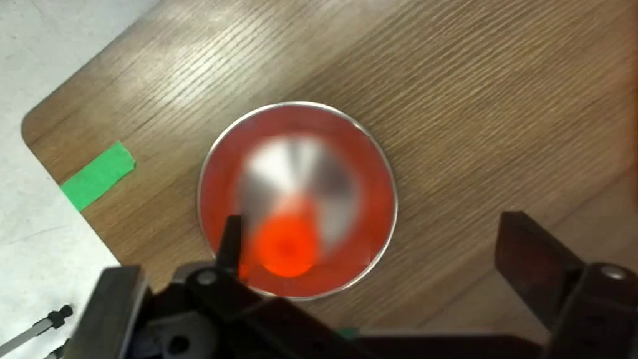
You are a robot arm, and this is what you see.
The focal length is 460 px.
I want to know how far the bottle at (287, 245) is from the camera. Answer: Around 33.7 cm
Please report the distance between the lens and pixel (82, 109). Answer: Around 33.1 cm
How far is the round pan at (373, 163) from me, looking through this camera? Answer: Around 31.9 cm
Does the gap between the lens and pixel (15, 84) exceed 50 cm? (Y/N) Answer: Y
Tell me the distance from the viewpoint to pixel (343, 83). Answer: Around 32.6 cm
